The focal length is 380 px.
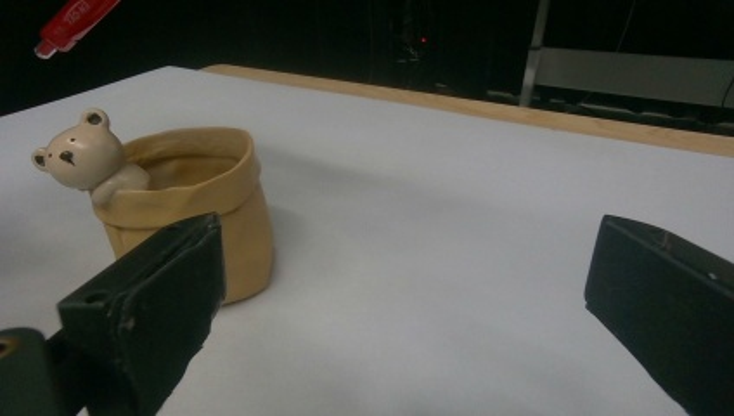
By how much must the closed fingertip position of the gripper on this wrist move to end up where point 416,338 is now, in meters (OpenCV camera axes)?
(0.015, 0.057, 0.069)

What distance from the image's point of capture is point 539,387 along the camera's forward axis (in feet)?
0.520

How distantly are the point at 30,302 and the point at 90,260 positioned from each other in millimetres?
36

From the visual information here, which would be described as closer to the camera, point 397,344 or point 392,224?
point 397,344

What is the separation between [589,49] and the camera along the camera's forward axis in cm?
150.5

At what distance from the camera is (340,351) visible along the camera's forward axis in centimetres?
17.8

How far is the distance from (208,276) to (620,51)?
1.861 meters

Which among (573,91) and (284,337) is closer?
(284,337)

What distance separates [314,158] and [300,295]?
15.8 centimetres

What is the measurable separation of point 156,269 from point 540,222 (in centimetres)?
23.7

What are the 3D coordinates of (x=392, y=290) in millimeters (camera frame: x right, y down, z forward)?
(14, 45, 207)

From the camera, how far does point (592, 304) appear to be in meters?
0.081

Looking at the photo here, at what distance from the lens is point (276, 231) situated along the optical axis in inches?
10.02

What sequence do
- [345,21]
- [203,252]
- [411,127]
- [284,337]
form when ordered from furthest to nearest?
[345,21], [411,127], [284,337], [203,252]

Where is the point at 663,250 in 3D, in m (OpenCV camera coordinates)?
(0.053, 0.008, 0.066)

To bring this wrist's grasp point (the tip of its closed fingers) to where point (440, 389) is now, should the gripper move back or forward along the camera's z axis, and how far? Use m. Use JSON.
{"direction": "forward", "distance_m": 0.048}

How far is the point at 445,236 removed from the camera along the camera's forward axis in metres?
0.241

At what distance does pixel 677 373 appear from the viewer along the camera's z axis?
6.4 centimetres

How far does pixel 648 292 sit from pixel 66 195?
1.249ft

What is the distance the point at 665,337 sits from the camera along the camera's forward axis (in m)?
0.066

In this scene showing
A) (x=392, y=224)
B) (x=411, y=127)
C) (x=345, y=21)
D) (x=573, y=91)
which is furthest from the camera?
(x=573, y=91)

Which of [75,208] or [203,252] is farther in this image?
[75,208]

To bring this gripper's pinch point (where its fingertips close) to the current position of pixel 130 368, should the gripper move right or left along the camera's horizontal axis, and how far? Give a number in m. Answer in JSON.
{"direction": "left", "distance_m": 0.044}

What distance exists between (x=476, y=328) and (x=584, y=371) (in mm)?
48

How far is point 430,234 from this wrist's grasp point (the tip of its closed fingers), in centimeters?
13.5

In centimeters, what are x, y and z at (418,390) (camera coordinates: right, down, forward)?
(2.2, 7.8, 16.0)

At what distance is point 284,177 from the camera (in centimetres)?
31.0
